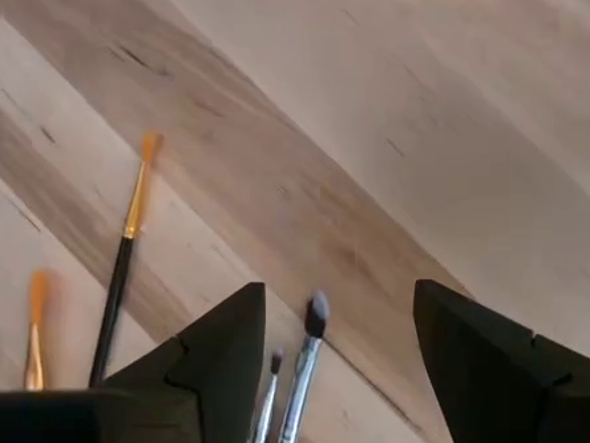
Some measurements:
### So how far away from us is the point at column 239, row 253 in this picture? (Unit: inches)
about 5.6 in

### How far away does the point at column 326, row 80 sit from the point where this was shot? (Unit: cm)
about 13.3 cm

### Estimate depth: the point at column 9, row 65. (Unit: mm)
about 154 mm

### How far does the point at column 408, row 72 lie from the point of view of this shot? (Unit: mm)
about 128 mm

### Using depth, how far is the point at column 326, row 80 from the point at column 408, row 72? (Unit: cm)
about 2.5 cm

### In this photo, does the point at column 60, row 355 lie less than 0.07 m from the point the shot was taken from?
no

